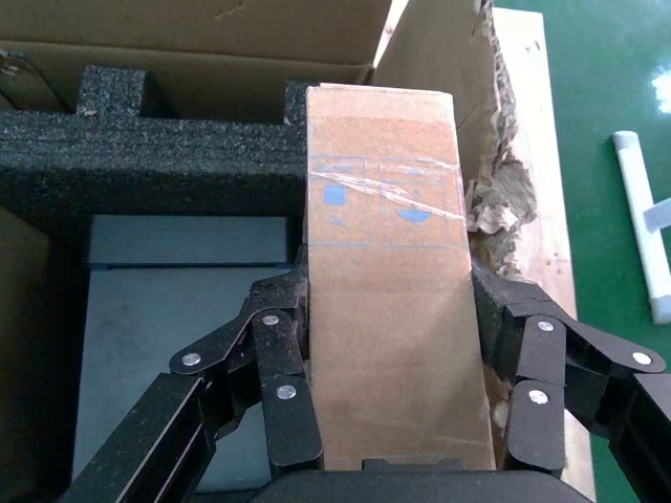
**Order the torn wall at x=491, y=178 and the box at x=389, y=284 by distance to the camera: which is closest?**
The box.

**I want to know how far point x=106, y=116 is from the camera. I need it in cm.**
30.2 centimeters.

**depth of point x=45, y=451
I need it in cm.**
37.7 centimeters.

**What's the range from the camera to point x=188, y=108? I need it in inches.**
14.4 inches.

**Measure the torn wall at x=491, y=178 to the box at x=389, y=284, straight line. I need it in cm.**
6.7 centimeters.

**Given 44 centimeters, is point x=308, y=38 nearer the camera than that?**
Yes.

